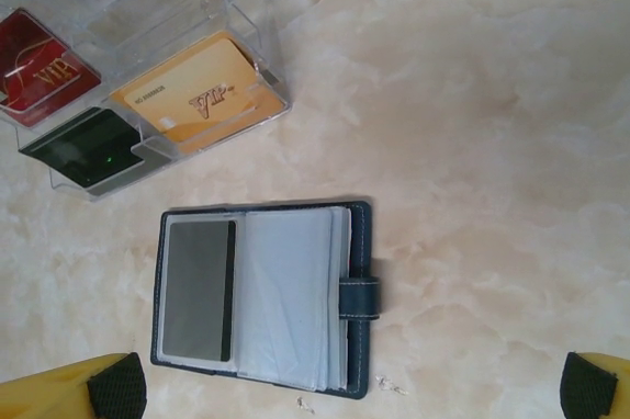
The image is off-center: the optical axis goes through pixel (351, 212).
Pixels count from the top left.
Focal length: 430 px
Operator: In cm, what is the displacement from the camera's optical center to the grey card? Use the axes x right, y down, z forward.
Robot: (-9.5, 4.8, 27.0)
